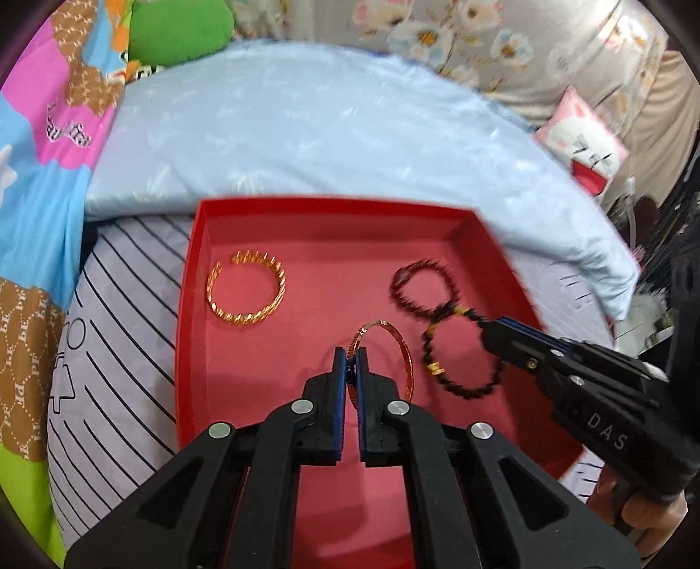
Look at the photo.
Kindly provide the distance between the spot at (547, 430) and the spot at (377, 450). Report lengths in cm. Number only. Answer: 18.6
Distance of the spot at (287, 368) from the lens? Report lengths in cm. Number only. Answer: 16.0
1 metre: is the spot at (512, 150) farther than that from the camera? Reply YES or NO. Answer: NO
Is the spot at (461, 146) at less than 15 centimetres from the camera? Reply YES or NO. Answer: NO
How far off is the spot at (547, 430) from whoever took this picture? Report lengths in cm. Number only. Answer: 14.7
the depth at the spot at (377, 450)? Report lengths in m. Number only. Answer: 0.062
